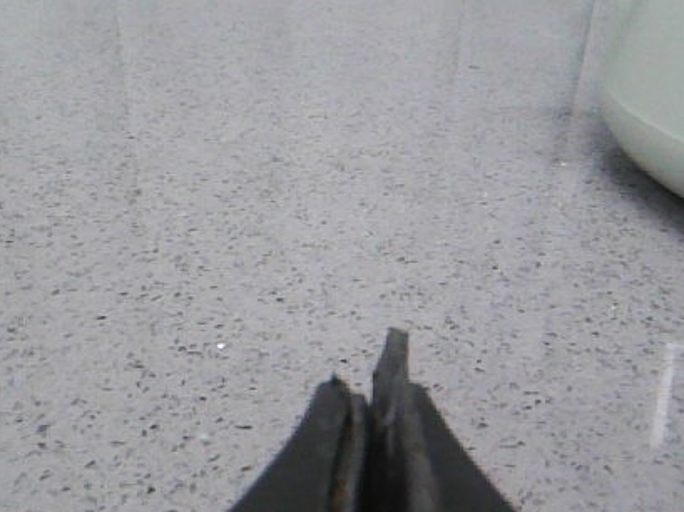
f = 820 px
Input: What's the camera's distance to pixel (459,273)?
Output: roughly 28.4 centimeters
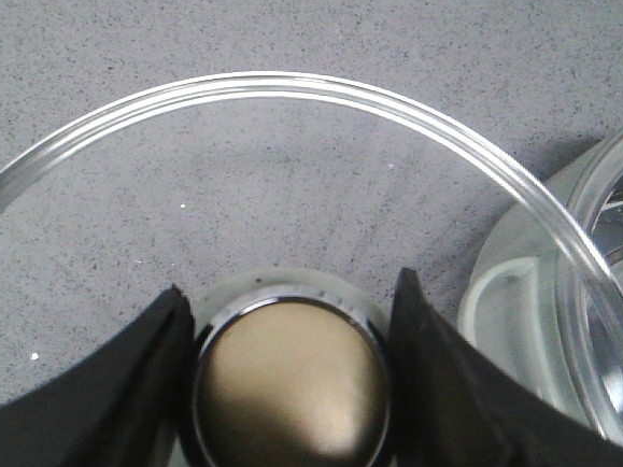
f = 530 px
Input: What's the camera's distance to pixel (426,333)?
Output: roughly 10.4 centimeters
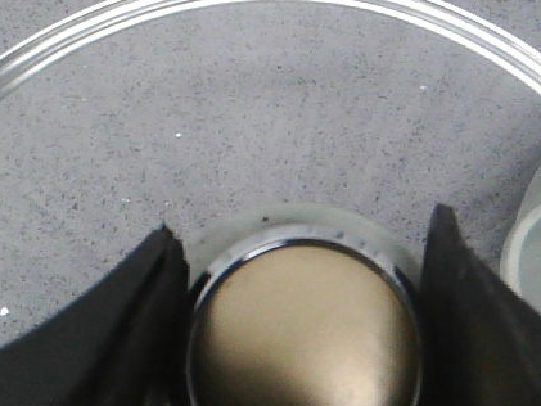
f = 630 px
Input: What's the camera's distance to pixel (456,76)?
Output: roughly 39.3 centimeters
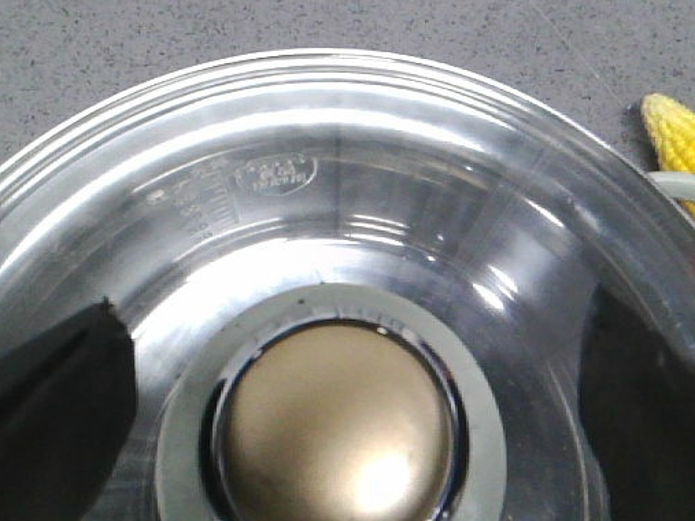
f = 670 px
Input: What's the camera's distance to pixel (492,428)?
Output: roughly 12.8 centimeters
